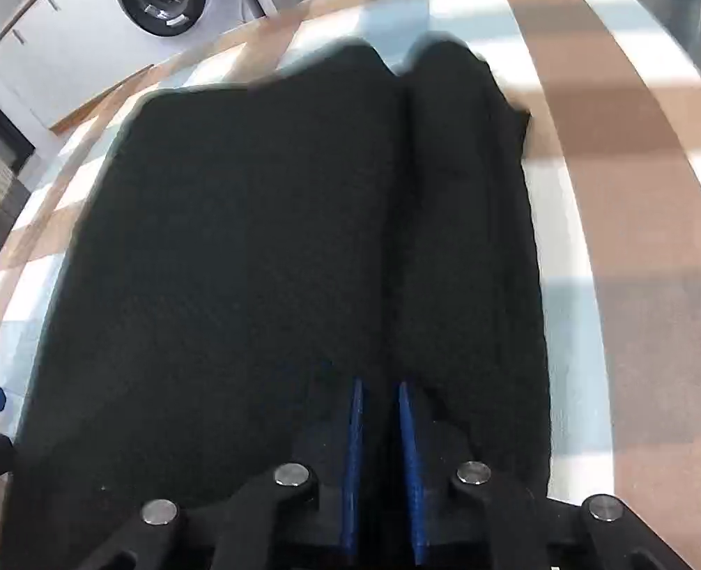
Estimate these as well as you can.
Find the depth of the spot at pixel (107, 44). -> Looks like 1683 mm.
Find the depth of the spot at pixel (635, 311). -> Looks like 122 mm.
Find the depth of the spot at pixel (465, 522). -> Looks like 67 mm.
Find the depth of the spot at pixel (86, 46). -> Looks like 1697 mm.
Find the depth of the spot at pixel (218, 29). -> Looks like 1570 mm.
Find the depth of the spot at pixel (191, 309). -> Looks like 172 mm.
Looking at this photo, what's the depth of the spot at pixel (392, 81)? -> It's about 192 mm away.
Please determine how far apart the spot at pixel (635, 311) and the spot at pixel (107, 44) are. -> About 2423 mm.
